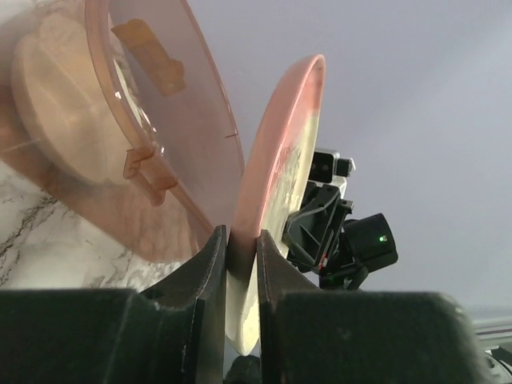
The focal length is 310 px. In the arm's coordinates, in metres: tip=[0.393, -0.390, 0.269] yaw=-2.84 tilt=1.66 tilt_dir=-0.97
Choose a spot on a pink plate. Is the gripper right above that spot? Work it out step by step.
Pink plate: pixel (294, 95)
Going straight down, the gripper lands: left of the picture
Error right in the picture ≈ -0.048 m (measured parallel to the ground, though from here the point appears right of the landing spot)
Error up in the picture ≈ 0.035 m
Picture right, in the arm's axes = (cos(yaw), sin(yaw)) = (cos(-2.84), sin(-2.84)) = (-0.955, -0.297)
Picture up, in the arm's axes = (-sin(yaw), cos(yaw)) = (0.297, -0.955)
Move = error right · picture right + error up · picture up = -0.048 · (-0.955, -0.297) + 0.035 · (0.297, -0.955) = (0.056, -0.019) m
Target = tip + move = (0.393, -0.390) + (0.056, -0.019) = (0.449, -0.409) m
Distance to move = √(0.056² + (-0.019)²) = 0.059 m
Lined up (within 0.02 m)? 0.059 ≥ 0.02, so no
